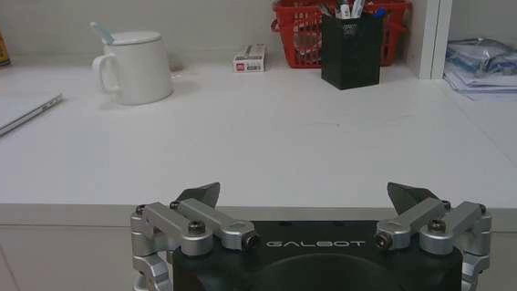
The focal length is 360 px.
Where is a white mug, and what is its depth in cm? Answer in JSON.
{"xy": [137, 68], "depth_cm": 51.2}
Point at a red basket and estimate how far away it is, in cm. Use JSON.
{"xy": [303, 30], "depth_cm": 63.2}
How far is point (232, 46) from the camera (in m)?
0.832
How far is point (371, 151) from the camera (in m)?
0.379
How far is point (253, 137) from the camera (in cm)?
41.8
